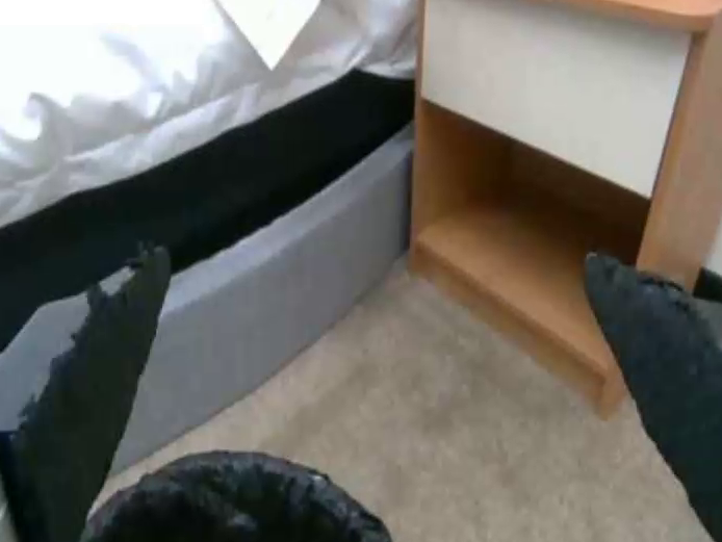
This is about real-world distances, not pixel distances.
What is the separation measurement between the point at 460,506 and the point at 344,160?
438 mm

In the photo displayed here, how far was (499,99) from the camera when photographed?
721mm

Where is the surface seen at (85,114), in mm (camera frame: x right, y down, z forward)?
(-291, -124, 520)

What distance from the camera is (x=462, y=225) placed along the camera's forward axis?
98.5 centimetres

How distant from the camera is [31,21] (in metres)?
0.469

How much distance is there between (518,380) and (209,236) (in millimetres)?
502

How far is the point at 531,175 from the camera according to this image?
1.074 meters

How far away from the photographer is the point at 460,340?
0.872 metres

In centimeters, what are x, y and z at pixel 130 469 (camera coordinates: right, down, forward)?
(-32.7, 21.2, 70.4)

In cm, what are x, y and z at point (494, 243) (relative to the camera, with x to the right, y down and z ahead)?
(24.4, -3.7, 94.2)

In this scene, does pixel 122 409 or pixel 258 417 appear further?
pixel 258 417

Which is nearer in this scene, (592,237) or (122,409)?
(122,409)

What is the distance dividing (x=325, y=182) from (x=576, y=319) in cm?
42.8

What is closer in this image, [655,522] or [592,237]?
[655,522]

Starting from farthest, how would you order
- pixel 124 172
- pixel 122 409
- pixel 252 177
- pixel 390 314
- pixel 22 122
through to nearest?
pixel 390 314, pixel 252 177, pixel 124 172, pixel 22 122, pixel 122 409

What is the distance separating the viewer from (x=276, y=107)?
0.685 m

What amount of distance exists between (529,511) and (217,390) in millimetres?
447

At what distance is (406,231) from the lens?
0.979 meters

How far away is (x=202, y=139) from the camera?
0.627 metres

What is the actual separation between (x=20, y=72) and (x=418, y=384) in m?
0.605

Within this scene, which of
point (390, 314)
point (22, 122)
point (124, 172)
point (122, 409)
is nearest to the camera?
point (122, 409)

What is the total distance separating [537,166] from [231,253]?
0.661 metres

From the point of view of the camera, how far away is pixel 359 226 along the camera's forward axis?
2.815 feet
